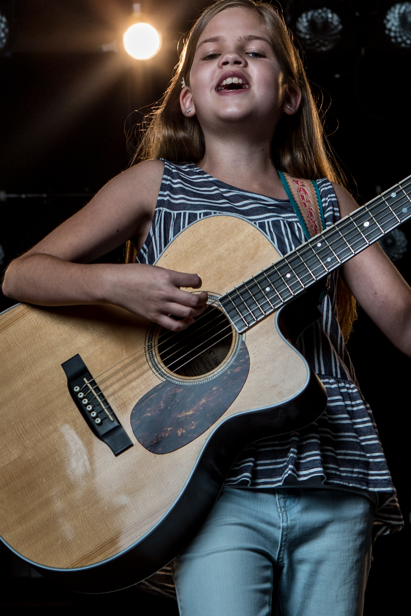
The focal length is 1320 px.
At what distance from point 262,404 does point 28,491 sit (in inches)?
12.8

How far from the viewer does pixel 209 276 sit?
1670 millimetres

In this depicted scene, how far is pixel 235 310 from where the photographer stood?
1633mm

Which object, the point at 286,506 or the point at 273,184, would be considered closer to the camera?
the point at 286,506

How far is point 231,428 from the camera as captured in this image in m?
1.54

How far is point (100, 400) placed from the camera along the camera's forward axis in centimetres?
165

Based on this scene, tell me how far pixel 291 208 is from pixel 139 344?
0.94 ft

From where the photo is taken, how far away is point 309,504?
5.12 ft

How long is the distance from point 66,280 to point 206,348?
198 mm

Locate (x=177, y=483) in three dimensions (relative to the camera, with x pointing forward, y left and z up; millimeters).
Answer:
(1538, 33, -206)

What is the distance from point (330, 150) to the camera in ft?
6.84

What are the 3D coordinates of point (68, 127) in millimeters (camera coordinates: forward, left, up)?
(6757, 680, 891)

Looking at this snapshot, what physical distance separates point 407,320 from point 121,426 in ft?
1.34

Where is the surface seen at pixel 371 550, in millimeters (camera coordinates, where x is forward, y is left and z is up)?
(1635, -209, -305)

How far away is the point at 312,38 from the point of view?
5.58 m

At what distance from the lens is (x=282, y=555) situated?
1.55 m

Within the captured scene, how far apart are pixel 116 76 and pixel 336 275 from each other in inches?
195

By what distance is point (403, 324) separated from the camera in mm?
1745

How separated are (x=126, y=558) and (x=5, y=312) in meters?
0.36
